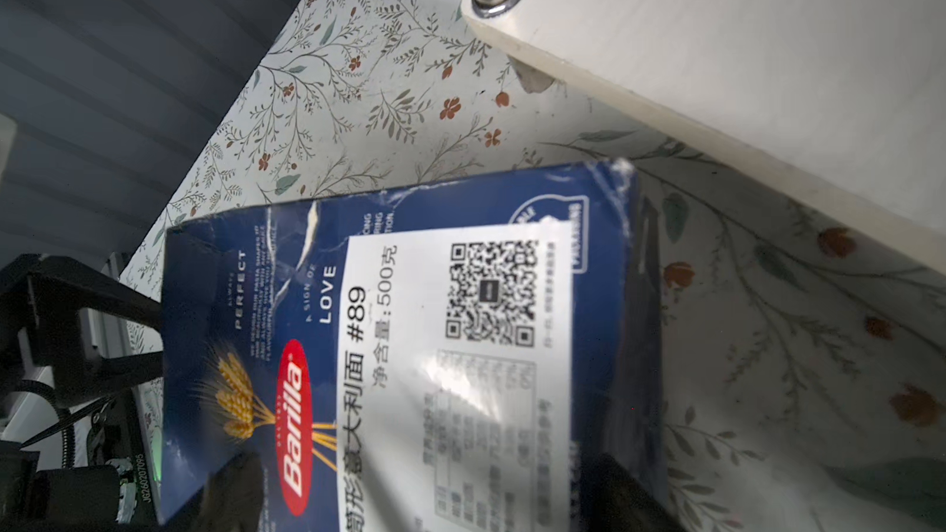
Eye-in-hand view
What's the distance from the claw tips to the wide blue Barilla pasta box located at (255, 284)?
8.7 centimeters
